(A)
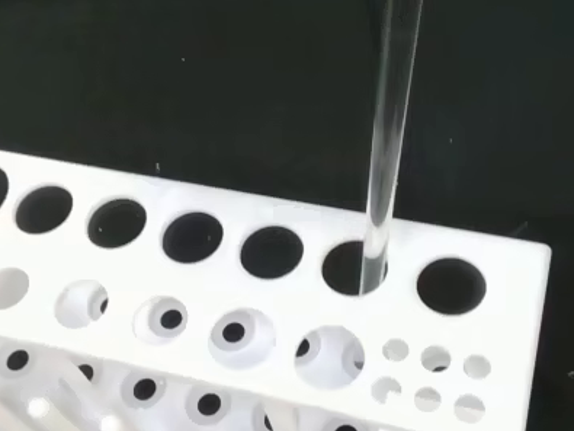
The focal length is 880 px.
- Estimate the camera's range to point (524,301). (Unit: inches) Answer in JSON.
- {"answer_in": 10.8}
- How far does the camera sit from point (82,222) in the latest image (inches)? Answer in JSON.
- {"answer_in": 12.2}
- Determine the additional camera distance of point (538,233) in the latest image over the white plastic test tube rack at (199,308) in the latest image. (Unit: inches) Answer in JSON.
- {"answer_in": 3.9}
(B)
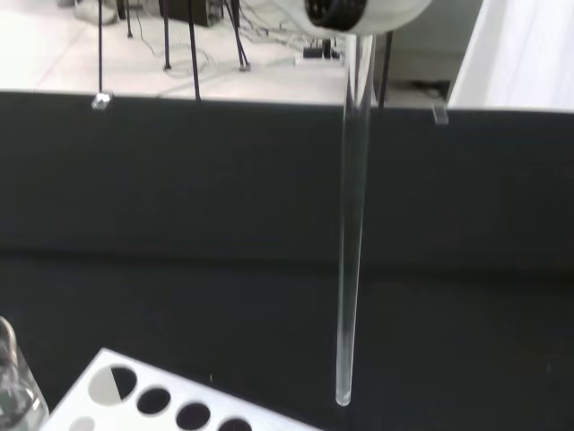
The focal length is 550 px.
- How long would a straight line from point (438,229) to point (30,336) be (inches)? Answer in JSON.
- {"answer_in": 16.9}
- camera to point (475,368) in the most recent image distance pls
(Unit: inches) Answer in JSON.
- {"answer_in": 19.0}
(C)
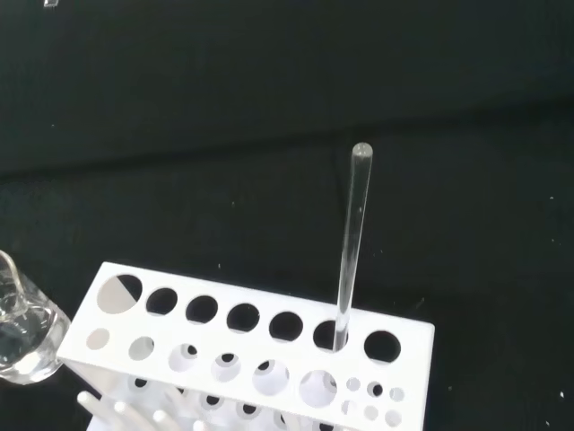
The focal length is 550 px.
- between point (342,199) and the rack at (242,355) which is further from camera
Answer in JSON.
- {"answer": "point (342,199)"}
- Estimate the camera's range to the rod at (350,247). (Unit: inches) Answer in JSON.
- {"answer_in": 10.0}
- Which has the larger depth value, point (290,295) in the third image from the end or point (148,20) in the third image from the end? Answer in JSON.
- {"answer": "point (148,20) in the third image from the end"}
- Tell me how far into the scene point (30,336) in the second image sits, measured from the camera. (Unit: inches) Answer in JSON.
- {"answer_in": 19.4}
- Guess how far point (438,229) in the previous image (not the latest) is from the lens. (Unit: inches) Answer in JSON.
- {"answer_in": 24.4}
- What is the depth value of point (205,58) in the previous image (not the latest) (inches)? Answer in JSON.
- {"answer_in": 103.4}
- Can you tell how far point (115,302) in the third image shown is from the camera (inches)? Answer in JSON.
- {"answer_in": 15.4}
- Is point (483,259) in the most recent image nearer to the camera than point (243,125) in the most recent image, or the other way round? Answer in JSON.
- {"answer": "point (483,259) in the most recent image"}
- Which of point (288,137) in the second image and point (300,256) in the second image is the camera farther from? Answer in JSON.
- {"answer": "point (288,137) in the second image"}
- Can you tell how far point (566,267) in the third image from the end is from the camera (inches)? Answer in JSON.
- {"answer_in": 14.9}
